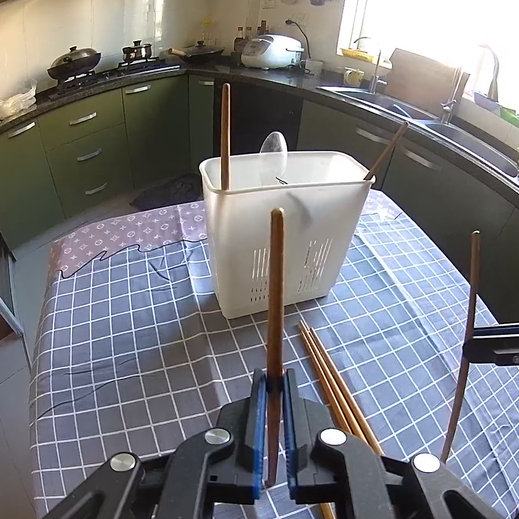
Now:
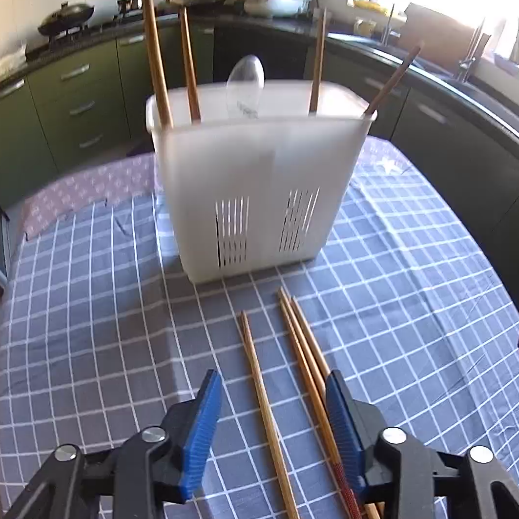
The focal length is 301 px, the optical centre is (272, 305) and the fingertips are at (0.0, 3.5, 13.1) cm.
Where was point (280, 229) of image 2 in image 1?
[301, 273]
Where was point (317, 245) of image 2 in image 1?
[328, 285]
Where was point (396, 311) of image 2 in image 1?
[396, 335]
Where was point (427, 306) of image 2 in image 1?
[422, 331]
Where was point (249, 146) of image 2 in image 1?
[281, 206]
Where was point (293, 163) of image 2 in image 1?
[313, 220]
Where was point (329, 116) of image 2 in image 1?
[339, 181]
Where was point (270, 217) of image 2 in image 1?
[294, 263]
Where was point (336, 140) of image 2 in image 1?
[345, 200]
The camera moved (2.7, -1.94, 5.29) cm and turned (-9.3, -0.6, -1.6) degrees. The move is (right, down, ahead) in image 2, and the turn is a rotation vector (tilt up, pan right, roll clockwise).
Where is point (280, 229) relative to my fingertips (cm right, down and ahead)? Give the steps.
Same point in image 1: (301, 273)
Lens distortion: small
With the camera's turn undone = (301, 273) rotated by (9.3, 0.6, 1.6) degrees = (307, 223)
Disparity in x = 307 − 280 = 27 px
Pixels from centre = 307 − 272 = 35 px
Depth = (focal length × move right − pixels from centre × move ahead) ÷ disparity = (301 × 2.7 − 35 × 5.29) ÷ 27 = (812.7 − 185.15) ÷ 27 = 627.55 ÷ 27 = 23.2 cm
Right of the camera = (x − centre x) × depth ÷ focal length = (280 − 272) × 23.2 ÷ 301 = 0.6 cm
Down from the camera = (y − centre y) × depth ÷ focal length = (229 − 305) × 23.2 ÷ 301 = -5.9 cm
Offset = (right, down, depth) − fingertips = (0.6, -5.9, 23.2) − (0.0, 3.5, 13.1) = (0.6, -9.4, 10.1) cm
Between the fingers? no
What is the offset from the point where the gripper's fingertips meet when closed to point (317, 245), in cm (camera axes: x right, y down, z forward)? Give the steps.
Same point in image 1: (328, 285)
Lens distortion: small
With the camera's turn undone = (328, 285) rotated by (9.3, 0.6, 1.6) degrees = (334, 237)
Disparity in x = 334 − 317 = 17 px
Pixels from centre = 334 − 272 = 62 px
Depth = (focal length × move right − pixels from centre × move ahead) ÷ disparity = (301 × 2.7 − 62 × 5.29) ÷ 17 = (812.7 − 327.98) ÷ 17 = 484.72 ÷ 17 = 28.5 cm
Right of the camera ≈ 4.4 cm
Down from the camera ≈ -5.8 cm
Offset = (right, down, depth) − fingertips = (4.4, -5.8, 28.5) − (0.0, 3.5, 13.1) = (4.4, -9.3, 15.4) cm
Between the fingers? no
